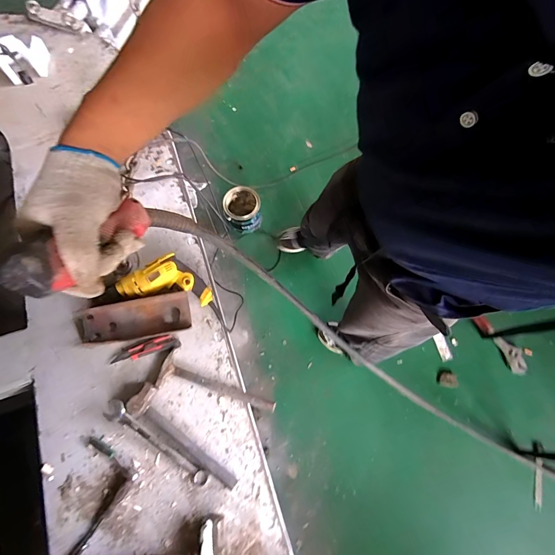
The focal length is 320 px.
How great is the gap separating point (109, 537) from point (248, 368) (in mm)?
727

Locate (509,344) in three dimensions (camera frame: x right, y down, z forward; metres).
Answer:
(0.998, 0.288, 1.385)

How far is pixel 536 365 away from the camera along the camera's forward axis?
1323mm

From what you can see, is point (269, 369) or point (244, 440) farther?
point (269, 369)

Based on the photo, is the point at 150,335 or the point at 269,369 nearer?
the point at 150,335

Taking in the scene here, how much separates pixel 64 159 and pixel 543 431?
1658 mm

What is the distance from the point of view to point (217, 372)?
825mm

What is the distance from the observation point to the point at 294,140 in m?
1.68

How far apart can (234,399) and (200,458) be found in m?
0.15

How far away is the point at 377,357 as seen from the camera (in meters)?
0.93

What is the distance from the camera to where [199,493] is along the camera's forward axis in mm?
746

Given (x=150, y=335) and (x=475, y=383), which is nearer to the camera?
(x=150, y=335)

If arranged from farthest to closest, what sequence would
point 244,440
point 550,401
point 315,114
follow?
point 315,114
point 550,401
point 244,440

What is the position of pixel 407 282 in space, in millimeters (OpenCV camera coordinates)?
(212, 9, 524)

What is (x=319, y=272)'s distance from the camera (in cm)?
147.8

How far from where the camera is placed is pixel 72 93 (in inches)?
43.78

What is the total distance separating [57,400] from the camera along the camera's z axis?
80.8 centimetres

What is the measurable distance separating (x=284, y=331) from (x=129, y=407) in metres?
0.73

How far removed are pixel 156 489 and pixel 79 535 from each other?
179 millimetres

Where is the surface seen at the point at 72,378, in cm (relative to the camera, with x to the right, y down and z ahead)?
(-51.9, 25.7, 81.8)

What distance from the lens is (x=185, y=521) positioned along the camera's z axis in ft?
2.37

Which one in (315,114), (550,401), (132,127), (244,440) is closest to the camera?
(132,127)

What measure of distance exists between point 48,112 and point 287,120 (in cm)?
101.7
